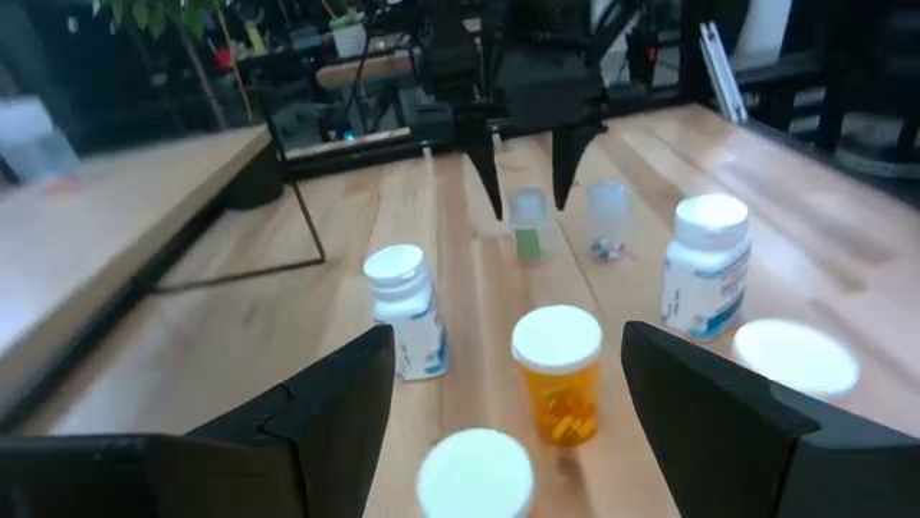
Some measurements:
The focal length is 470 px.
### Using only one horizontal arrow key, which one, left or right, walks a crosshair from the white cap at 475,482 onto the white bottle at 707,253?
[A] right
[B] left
A

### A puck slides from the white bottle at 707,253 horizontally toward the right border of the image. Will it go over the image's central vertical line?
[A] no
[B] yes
A

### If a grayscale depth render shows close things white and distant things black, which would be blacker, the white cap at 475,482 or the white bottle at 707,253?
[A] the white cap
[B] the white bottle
B

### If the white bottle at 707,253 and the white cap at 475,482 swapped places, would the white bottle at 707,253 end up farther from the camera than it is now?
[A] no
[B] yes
A

